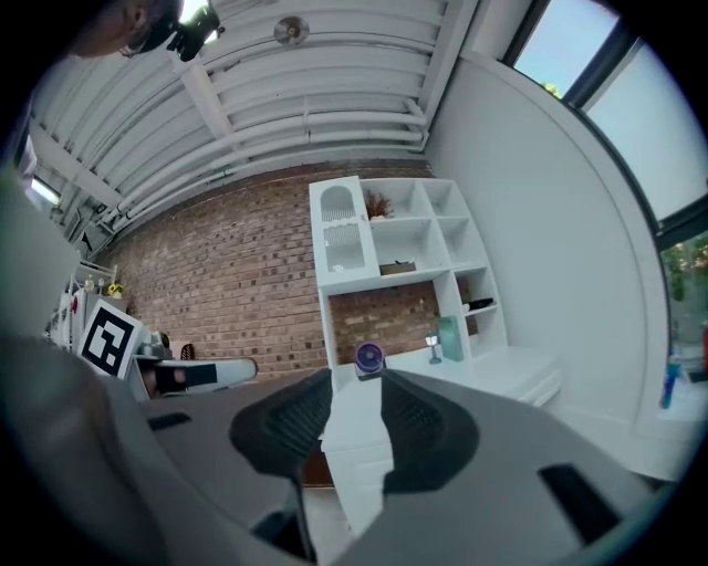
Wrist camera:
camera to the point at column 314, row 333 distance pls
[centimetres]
101.5
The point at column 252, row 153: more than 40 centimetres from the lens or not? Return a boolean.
True
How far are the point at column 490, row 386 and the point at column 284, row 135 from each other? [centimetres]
207.7
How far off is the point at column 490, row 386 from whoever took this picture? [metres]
0.457
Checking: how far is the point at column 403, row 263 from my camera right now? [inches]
36.0
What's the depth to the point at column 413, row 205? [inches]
42.4
